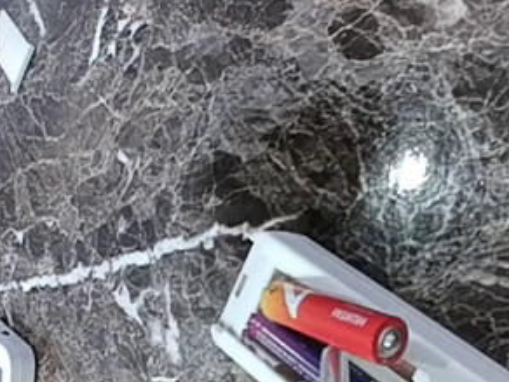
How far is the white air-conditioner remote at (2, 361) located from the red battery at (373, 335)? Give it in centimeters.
21.8
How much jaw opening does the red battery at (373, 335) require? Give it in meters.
0.010
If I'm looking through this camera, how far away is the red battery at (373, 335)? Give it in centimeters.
11.8
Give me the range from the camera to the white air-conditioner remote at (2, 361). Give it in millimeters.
256
